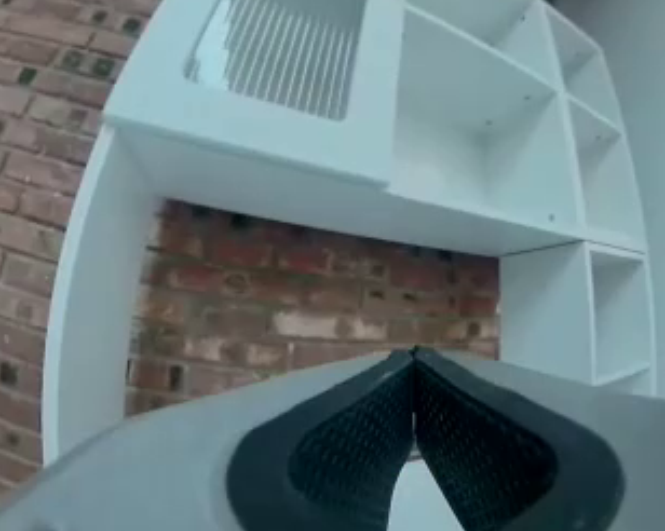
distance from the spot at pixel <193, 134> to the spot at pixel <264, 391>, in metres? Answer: That's roughly 0.266 m.
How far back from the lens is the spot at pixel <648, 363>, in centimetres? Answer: Maybe 50.7 cm.
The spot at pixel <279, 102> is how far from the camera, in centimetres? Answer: Somewhere near 31.1 cm.
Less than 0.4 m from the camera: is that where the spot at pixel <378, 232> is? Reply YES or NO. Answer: NO
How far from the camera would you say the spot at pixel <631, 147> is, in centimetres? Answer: Depth: 79.1 cm.
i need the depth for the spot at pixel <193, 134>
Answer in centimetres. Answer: I'd estimate 28.2 cm.
